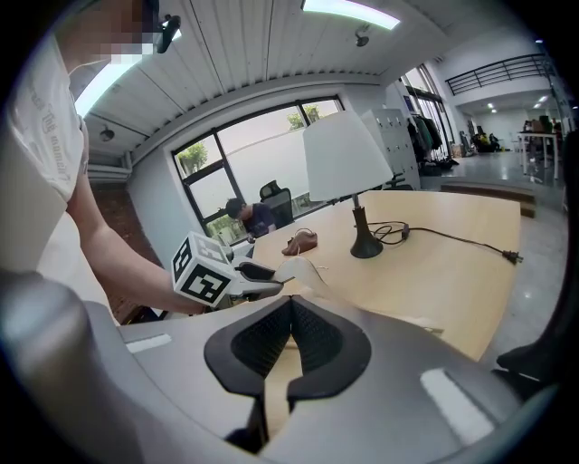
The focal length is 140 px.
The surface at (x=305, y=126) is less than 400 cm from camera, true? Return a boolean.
True
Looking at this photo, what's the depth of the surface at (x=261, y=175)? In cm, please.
Maybe 239 cm.
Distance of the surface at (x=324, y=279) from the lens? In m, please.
I'd estimate 0.35 m.
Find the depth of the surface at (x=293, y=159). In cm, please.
I'd say 243 cm.
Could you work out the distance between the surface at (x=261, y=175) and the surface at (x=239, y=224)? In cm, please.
I'd say 101 cm.
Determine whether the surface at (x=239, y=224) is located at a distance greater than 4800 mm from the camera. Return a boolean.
False
